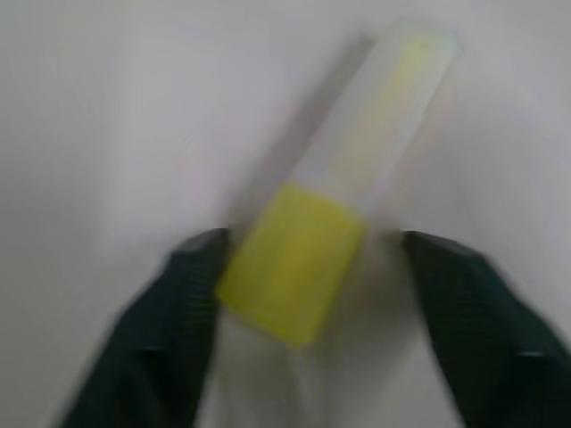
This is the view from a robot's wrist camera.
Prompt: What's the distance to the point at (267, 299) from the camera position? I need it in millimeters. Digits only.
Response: 83

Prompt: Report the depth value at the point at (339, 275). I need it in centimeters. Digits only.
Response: 8.9

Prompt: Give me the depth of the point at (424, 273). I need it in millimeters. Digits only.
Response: 89

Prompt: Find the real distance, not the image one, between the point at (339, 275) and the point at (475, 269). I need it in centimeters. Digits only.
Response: 3.0

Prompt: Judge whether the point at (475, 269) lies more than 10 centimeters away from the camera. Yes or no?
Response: No.

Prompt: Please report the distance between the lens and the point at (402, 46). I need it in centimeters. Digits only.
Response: 10.8

